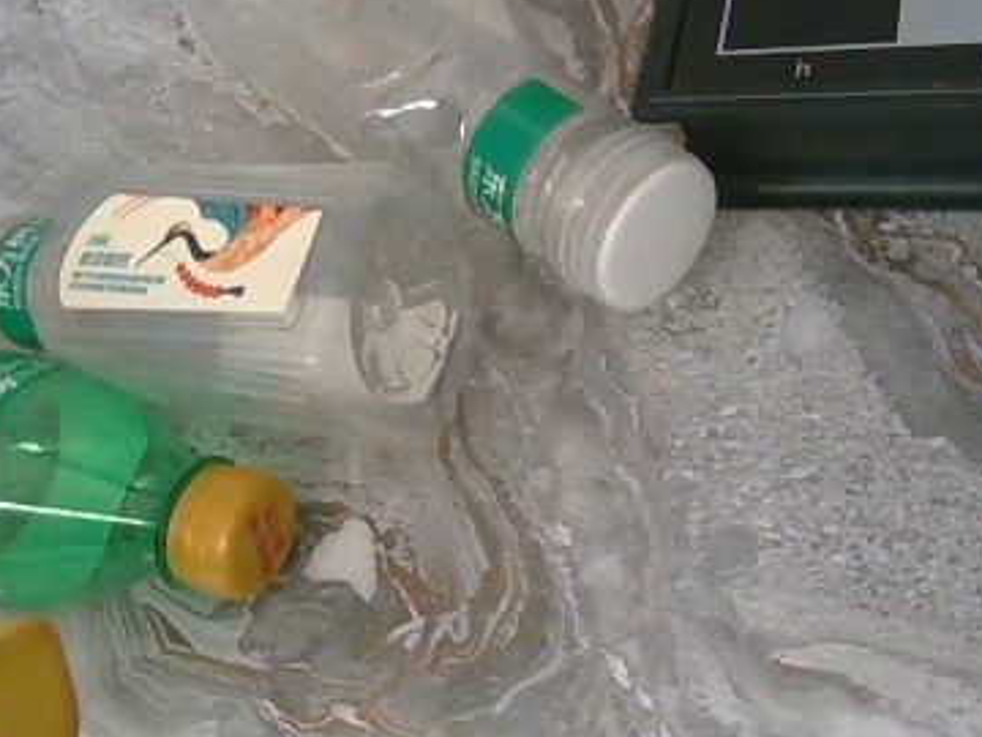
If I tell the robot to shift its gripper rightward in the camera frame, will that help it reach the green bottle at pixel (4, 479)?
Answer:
No.
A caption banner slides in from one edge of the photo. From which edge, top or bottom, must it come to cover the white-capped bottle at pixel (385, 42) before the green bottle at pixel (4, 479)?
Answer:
Top.
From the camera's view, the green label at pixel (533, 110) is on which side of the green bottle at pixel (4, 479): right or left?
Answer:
Right.
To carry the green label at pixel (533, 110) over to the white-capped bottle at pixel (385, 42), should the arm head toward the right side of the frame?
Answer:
No.
